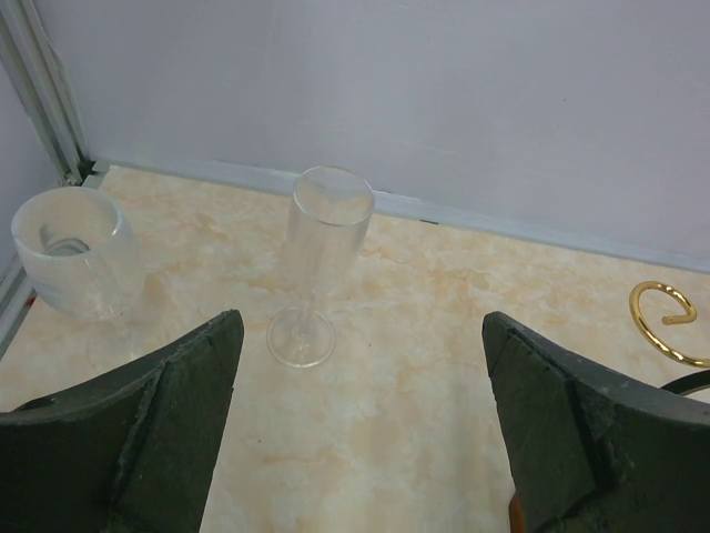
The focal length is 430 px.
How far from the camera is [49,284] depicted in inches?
10.38

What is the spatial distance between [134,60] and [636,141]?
56.2 centimetres

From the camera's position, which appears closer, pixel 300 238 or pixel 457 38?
pixel 300 238

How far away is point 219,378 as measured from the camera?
12.6 cm

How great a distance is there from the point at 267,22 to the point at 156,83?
0.486 ft

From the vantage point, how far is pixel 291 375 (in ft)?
1.372

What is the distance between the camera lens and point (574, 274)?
0.578m

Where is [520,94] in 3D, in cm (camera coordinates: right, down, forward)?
(17.1, -18.4, 45.9)

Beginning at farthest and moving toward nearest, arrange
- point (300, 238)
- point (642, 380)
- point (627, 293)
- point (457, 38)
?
point (627, 293) → point (642, 380) → point (457, 38) → point (300, 238)

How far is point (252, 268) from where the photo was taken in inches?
18.79

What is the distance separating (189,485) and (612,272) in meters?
0.629

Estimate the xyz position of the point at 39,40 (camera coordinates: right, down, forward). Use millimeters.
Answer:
(-312, -220, 417)

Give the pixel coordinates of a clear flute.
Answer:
[323,255]

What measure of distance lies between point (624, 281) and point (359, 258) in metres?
0.372

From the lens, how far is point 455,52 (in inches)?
16.83

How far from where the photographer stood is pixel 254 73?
45.5 cm

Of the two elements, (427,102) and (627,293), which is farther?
(627,293)

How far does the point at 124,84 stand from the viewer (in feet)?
1.545

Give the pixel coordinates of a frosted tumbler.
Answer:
(72, 250)
